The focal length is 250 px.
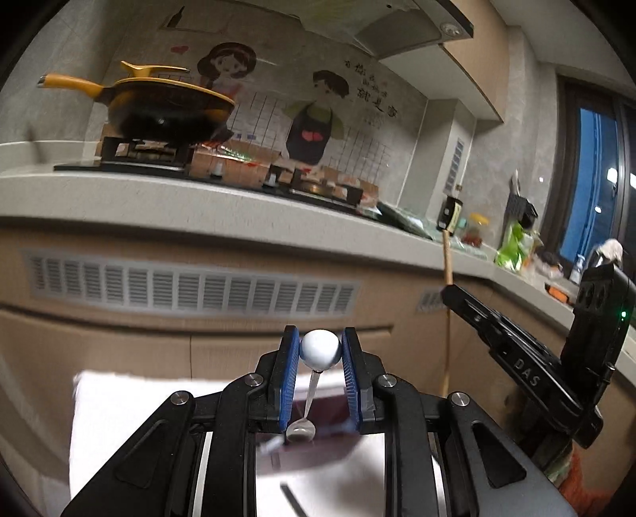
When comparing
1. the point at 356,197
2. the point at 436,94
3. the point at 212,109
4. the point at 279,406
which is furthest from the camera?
the point at 436,94

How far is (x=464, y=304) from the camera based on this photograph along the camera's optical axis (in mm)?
158

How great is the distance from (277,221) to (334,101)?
30.28 inches

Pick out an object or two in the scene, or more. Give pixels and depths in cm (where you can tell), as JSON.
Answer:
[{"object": "ball-topped spoon", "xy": [319, 350], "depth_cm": 12.2}, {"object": "purple holder", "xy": [330, 438]}]

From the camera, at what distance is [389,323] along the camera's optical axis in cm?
53.5

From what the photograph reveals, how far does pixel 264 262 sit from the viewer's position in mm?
334

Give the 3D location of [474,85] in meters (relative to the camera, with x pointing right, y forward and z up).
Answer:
(0.620, 0.618, 0.727)

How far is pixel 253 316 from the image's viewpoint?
14.29 inches

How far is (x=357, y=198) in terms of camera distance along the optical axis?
0.61 meters

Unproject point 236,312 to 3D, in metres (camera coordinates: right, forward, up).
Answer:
(-0.122, 0.347, -0.065)

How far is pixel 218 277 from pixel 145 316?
0.13m

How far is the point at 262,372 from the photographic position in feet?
0.29

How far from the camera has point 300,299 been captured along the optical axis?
0.39 metres

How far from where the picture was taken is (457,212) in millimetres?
951

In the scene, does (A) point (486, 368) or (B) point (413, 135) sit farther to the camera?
(B) point (413, 135)

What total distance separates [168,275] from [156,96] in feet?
1.02

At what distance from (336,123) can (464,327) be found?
902mm

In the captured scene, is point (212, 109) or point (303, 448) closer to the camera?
point (303, 448)
